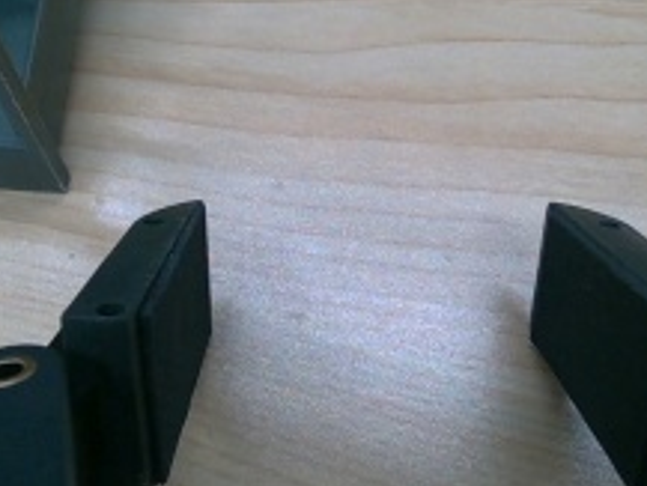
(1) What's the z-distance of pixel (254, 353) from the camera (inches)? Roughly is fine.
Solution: Depth: 4in.
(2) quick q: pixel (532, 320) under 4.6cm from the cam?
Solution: No.
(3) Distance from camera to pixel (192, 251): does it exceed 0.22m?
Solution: No.
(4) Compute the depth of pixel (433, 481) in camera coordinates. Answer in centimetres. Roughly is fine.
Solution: Somewhere near 10cm.
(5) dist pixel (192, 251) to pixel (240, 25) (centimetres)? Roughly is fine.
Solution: Around 7cm, point to point.
